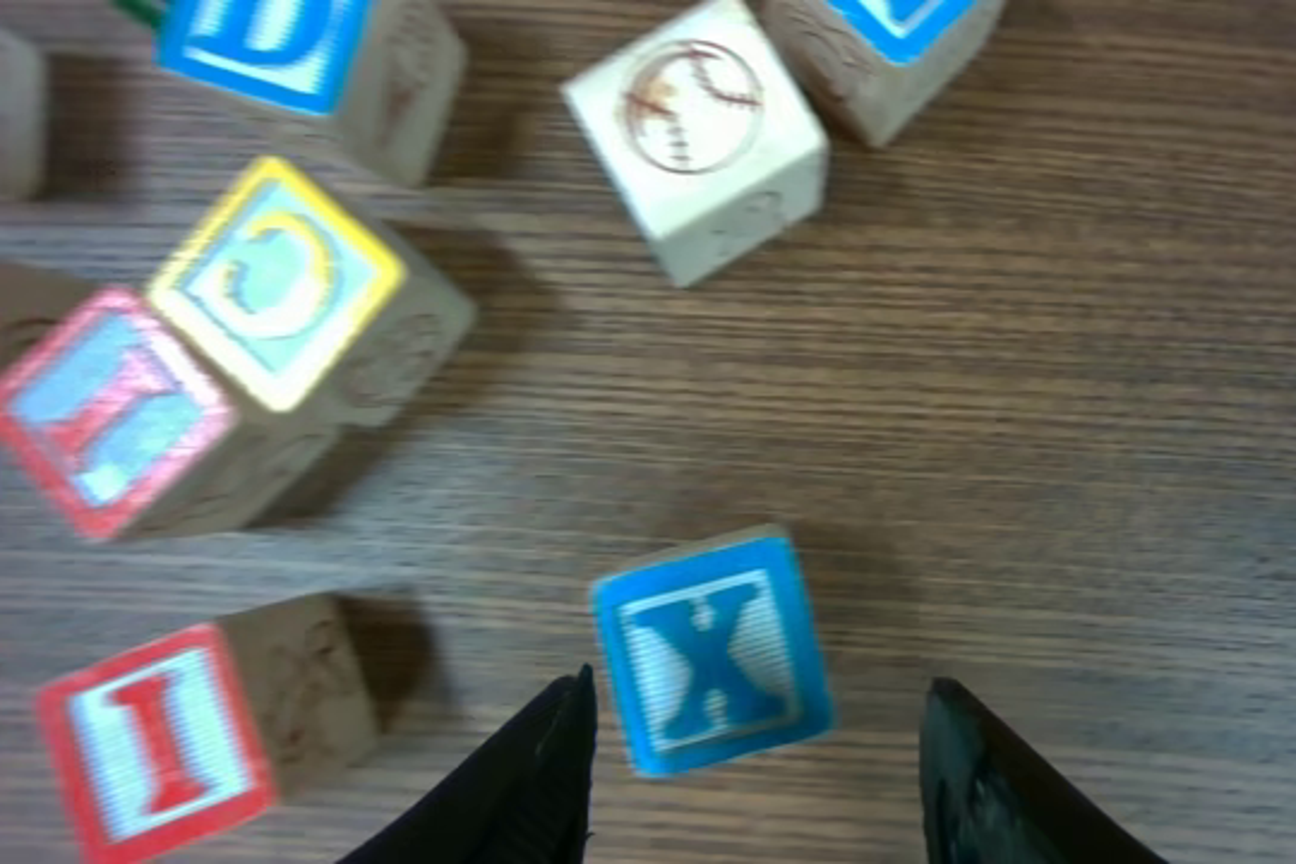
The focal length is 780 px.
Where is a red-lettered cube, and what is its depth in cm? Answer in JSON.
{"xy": [214, 718], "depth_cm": 11.2}
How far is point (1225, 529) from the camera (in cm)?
13.9
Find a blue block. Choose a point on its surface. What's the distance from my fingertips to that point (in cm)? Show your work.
Where the fingertips would meet: at (756, 715), depth ≈ 9.5 cm
Blue block: at (267, 49), depth ≈ 11.7 cm
Forward = object depth - fingertip depth = 11.7 - 9.5 = 2.2 cm
Right of the fingertips ≈ -7.4 cm
Down from the fingertips ≈ -9.2 cm
Straight-line distance = sqrt(forward^2 + right^2 + down^2) = sqrt(2.2^2 + (-7.4)^2 + (-9.2)^2) = 12.0 cm
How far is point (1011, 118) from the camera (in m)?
0.144
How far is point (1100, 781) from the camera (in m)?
0.138
